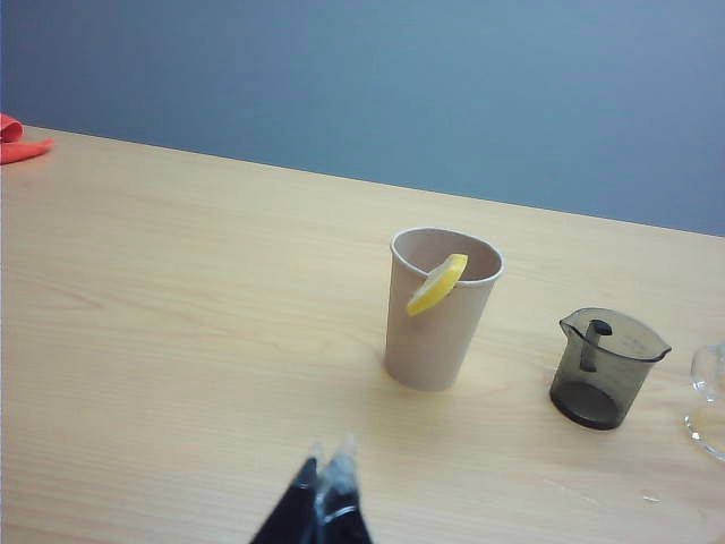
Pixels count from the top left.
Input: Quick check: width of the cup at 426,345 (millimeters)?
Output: around 60 millimeters
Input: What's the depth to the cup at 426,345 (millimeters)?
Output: around 327 millimeters
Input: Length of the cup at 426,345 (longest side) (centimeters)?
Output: around 10.9 centimeters
